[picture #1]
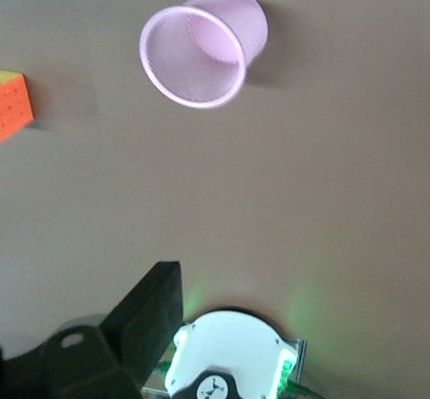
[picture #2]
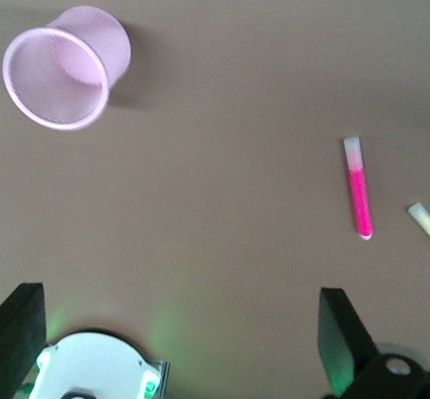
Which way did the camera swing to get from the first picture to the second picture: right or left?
Right
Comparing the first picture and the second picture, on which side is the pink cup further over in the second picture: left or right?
Left
